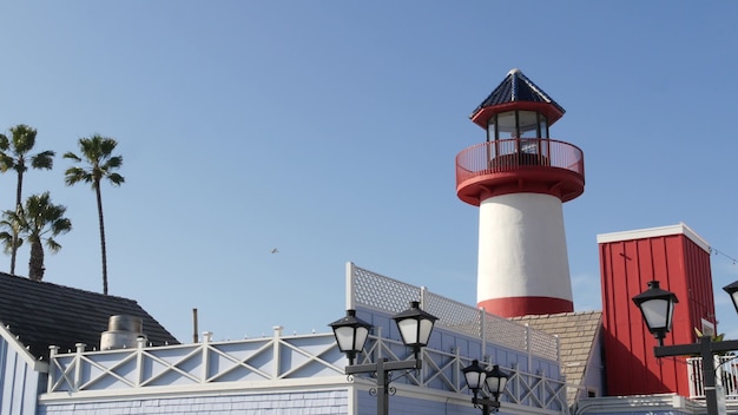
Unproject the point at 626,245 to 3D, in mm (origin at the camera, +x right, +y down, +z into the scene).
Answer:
(6068, 903, 22609)

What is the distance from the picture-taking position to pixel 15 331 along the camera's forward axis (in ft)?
58.8

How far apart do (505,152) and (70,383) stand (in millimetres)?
13016

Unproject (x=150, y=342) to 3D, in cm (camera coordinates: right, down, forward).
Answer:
(-470, 290, 2061)

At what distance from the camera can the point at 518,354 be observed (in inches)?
719

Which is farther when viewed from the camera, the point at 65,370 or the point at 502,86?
the point at 502,86

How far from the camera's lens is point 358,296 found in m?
13.7

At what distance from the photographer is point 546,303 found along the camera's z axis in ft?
78.7

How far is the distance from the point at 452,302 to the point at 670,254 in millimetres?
7889

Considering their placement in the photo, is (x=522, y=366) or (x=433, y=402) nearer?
(x=433, y=402)

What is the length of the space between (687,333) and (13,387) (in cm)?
1421

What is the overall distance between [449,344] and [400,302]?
1.55m

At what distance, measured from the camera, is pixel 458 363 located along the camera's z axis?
15914 millimetres

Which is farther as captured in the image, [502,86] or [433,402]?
[502,86]

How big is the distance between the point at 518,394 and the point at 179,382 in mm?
6249

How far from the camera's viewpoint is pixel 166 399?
15.2 metres

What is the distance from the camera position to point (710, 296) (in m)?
23.6

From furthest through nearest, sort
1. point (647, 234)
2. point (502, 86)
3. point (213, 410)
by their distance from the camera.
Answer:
point (502, 86)
point (647, 234)
point (213, 410)

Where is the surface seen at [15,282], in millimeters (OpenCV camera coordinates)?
(-7329, 1554, 19922)

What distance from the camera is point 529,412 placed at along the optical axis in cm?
1777

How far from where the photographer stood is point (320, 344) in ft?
45.0

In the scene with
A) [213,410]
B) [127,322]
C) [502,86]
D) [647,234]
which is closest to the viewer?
[213,410]

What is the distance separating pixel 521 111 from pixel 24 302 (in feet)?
44.6
